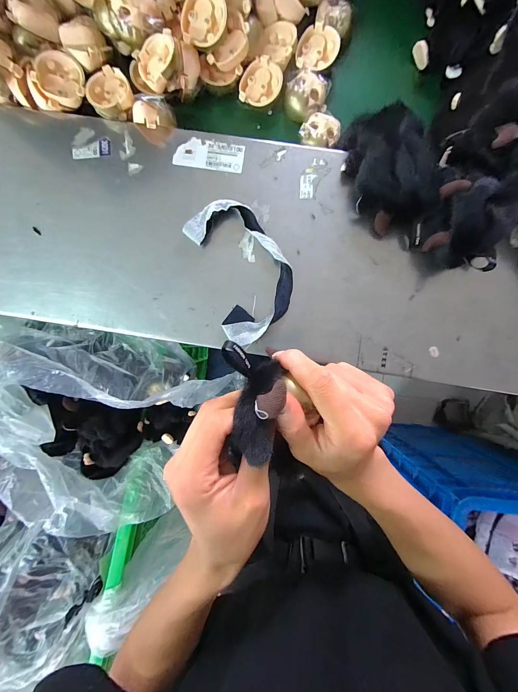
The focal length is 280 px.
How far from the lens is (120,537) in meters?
0.509

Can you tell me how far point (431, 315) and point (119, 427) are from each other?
469 millimetres

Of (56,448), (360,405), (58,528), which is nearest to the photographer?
(360,405)

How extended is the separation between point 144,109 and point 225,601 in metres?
0.565

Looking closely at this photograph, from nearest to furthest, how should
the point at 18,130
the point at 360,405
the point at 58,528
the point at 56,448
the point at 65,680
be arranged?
1. the point at 360,405
2. the point at 65,680
3. the point at 18,130
4. the point at 58,528
5. the point at 56,448

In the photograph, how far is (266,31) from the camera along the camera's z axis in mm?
326

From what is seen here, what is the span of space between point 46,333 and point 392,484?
47.7 cm

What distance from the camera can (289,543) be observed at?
37.8cm

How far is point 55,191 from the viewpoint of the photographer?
0.320 meters

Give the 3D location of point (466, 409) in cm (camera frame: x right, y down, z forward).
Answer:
(71.7, 21.9, 97.1)

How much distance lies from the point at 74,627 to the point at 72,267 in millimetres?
649

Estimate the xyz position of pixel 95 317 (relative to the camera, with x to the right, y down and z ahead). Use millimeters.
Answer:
(-191, -33, 327)

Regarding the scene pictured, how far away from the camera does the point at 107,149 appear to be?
12.65 inches

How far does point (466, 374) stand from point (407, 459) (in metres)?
0.506

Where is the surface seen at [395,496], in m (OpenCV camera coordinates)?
(0.126, 0.139, 0.259)

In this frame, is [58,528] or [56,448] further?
[56,448]

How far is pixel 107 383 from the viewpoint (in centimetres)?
35.9

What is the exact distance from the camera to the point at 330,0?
317mm

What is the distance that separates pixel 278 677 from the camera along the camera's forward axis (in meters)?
0.227

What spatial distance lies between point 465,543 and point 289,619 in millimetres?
192

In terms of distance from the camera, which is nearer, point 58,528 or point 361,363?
point 361,363

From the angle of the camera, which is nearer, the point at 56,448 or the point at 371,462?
the point at 371,462

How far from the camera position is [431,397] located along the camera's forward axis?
99.8 cm
